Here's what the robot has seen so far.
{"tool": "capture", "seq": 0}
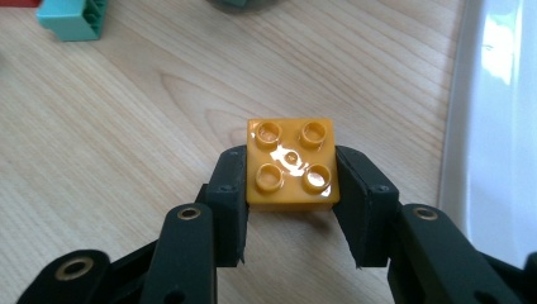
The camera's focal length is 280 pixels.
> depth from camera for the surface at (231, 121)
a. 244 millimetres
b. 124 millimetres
b.
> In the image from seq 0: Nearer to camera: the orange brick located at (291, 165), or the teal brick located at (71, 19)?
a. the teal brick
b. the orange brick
b.
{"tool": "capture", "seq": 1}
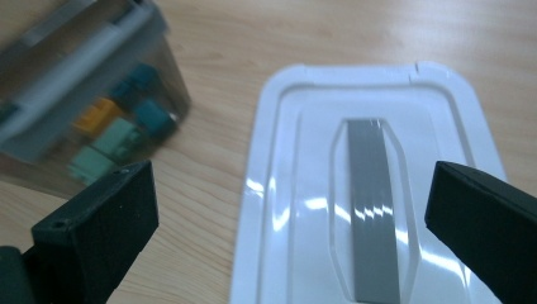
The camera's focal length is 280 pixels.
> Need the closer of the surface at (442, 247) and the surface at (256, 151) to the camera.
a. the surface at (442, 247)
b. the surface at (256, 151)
a.
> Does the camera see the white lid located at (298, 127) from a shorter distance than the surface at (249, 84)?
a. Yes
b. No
a.
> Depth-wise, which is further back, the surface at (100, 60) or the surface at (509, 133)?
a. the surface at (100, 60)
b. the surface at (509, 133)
b.
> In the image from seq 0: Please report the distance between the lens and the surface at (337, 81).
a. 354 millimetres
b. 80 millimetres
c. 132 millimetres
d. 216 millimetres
c.
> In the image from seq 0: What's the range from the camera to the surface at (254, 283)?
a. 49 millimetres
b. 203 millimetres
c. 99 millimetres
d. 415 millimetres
c.
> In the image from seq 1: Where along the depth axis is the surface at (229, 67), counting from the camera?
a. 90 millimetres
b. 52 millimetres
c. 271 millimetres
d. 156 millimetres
c.
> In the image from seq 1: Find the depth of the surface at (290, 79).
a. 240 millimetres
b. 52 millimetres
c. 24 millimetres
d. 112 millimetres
a.
